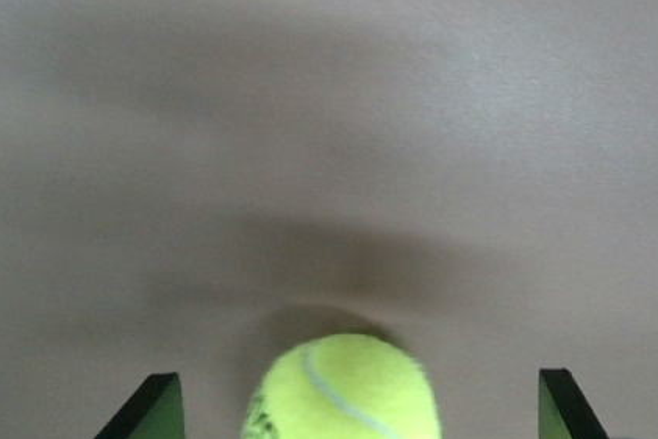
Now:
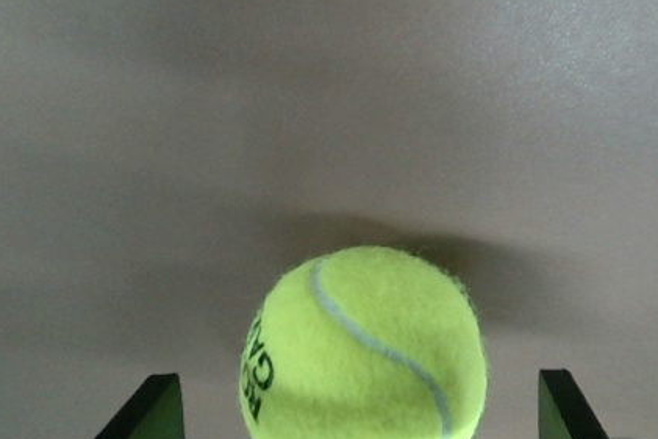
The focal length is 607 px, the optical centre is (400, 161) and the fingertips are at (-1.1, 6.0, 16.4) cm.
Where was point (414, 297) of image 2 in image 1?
[385, 375]
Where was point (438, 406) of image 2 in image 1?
out of view
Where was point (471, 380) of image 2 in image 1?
[429, 438]
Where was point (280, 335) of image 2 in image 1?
[282, 407]
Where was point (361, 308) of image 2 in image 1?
[344, 385]
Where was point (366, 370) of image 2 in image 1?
[350, 434]
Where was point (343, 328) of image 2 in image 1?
[330, 401]
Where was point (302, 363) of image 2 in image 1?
[299, 429]
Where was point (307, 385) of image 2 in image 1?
out of view
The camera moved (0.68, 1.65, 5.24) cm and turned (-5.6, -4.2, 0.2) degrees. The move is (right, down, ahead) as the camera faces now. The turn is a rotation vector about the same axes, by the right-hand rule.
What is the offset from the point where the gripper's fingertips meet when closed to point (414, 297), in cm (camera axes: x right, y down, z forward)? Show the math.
In image 1: (385, 375)
Lens distortion: small
With the camera's turn undone = (385, 375) rotated by (5.6, 4.2, -0.2) degrees = (430, 310)
Parallax in x = 430 - 414 = 16 px
Pixels from centre = 430 - 400 = 30 px
Depth = (focal length * move right - pixels from centre * move ahead) / parallax = (607 * 0.68 - 30 * 5.24) / 16 = (412.76 - 157.2) / 16 = 255.56 / 16 = 16.0 cm
Right of the camera = (x - centre x) * depth / focal length = (414 - 400) * 16.0 / 607 = 0.4 cm
Down from the camera = (y - centre y) * depth / focal length = (297 - 161) * 16.0 / 607 = 3.6 cm
Offset = (right, down, depth) - fingertips = (0.4, 3.6, 16.0) - (-1.1, 6.0, 16.4) = (1.5, -2.4, -0.4) cm
Between the fingers? no
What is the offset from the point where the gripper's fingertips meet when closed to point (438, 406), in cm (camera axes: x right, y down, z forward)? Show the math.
In image 1: out of view, so can't triangulate
Depth: about 14.7 cm
Right of the camera = (x - centre x) * depth / focal length = (438 - 400) * 14.7 / 607 = 0.9 cm
Down from the camera = (y - centre y) * depth / focal length = (406 - 161) * 14.7 / 607 = 5.9 cm
Offset = (right, down, depth) - fingertips = (0.9, 5.9, 14.7) - (-1.1, 6.0, 16.4) = (2.0, -0.1, -1.7) cm
Between the fingers? yes
